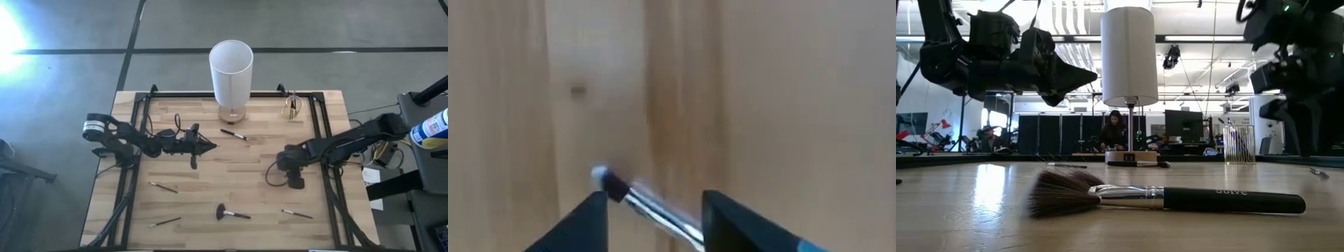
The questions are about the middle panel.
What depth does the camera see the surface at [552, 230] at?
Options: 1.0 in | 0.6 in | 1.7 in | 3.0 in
3.0 in
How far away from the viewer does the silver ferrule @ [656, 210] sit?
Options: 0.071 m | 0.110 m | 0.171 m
0.110 m
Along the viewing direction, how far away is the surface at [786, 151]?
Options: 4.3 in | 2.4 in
4.3 in
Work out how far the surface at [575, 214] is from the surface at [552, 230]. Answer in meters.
0.010 m
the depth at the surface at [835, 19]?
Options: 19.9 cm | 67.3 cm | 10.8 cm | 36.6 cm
10.8 cm
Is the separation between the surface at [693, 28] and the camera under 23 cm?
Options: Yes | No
Yes
